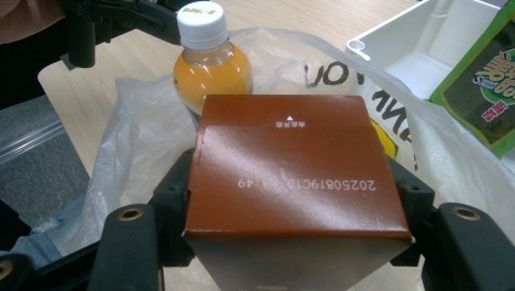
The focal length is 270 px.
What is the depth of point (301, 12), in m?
0.47
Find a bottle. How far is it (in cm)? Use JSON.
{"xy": [209, 60], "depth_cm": 17.1}
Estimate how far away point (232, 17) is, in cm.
46.9
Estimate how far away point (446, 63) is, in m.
0.37
